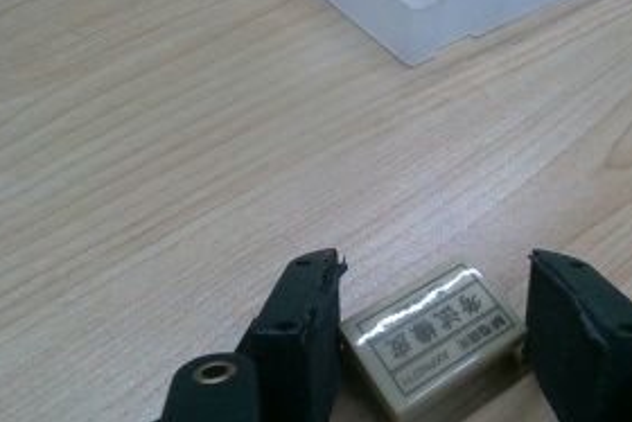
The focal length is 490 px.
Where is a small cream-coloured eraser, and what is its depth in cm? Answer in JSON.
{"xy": [423, 337], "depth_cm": 9.7}
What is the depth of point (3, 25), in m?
0.170
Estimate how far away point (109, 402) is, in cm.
10.5
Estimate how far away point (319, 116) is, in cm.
15.0
